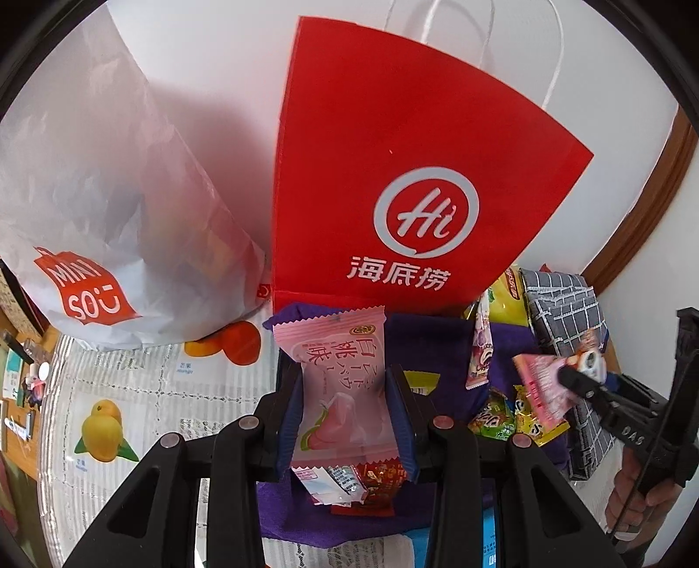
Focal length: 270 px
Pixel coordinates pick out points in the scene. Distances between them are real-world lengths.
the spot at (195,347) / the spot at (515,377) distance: 15.0 in
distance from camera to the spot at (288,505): 6.0 in
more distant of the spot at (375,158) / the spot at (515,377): the spot at (515,377)
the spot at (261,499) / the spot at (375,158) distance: 9.4 in
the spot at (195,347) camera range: 9.4 in
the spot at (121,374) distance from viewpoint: 7.7 in
